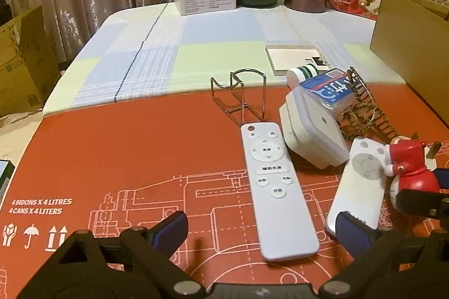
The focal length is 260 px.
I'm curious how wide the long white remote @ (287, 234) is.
approx. 1.5 inches
